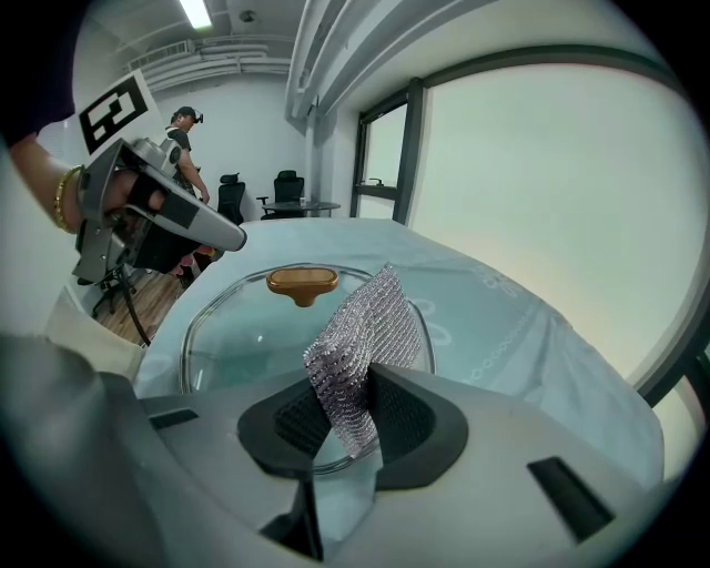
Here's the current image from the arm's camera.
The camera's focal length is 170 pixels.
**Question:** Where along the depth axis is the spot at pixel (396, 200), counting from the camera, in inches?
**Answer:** 48.3 in

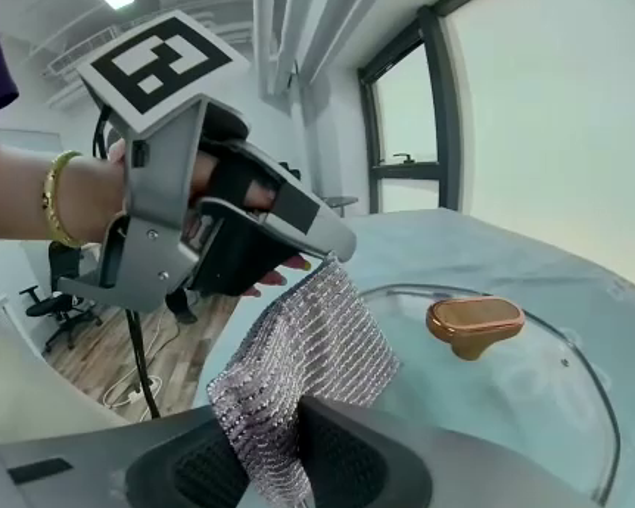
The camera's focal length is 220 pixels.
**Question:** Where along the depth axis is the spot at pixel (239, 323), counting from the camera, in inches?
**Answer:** 10.3 in

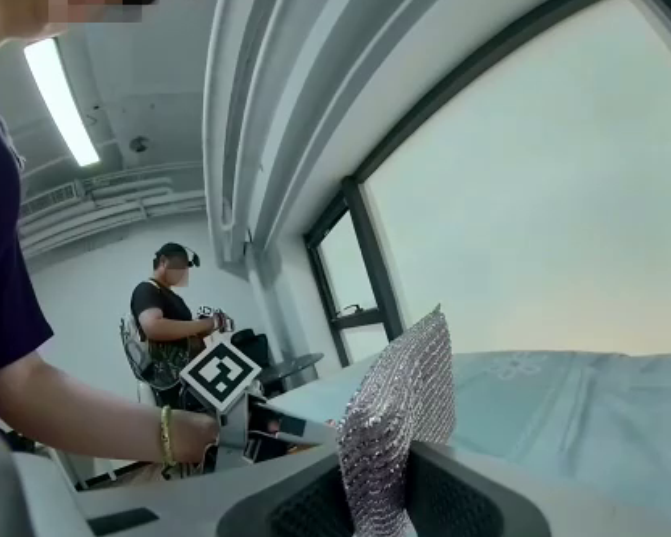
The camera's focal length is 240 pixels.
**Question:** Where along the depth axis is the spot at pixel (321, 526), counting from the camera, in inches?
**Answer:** 2.2 in

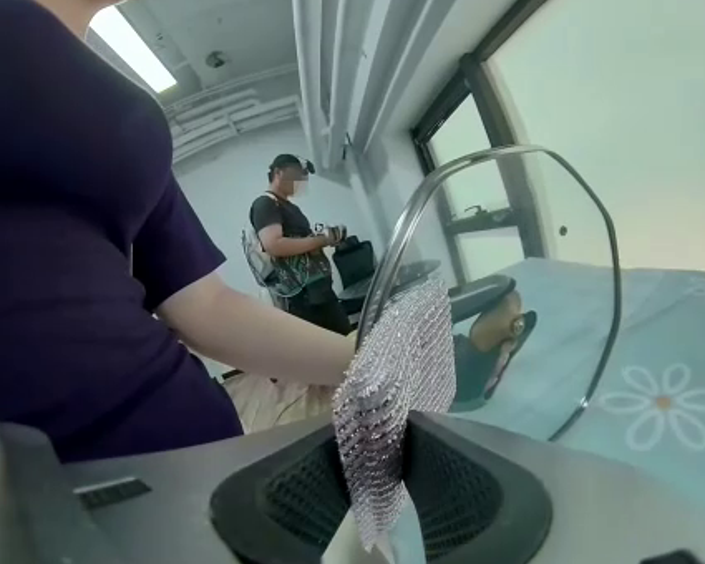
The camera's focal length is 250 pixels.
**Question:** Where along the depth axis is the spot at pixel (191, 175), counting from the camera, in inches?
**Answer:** 108.7 in

